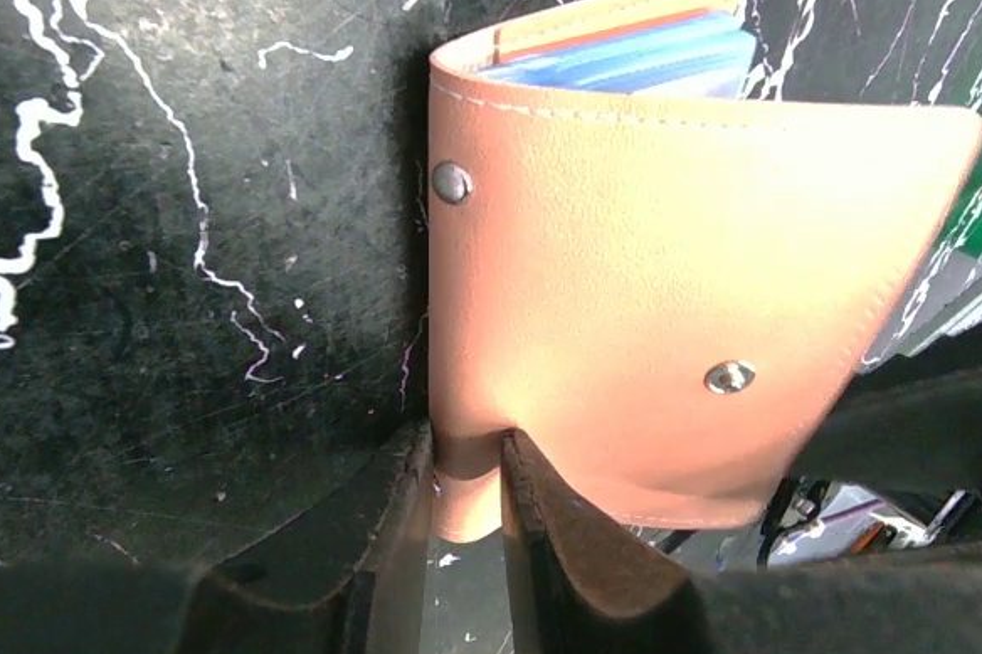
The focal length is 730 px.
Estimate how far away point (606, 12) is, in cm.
11.9
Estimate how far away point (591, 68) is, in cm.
11.8
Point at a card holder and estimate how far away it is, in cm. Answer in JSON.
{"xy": [678, 237], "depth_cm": 11.3}
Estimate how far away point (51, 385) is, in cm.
9.3
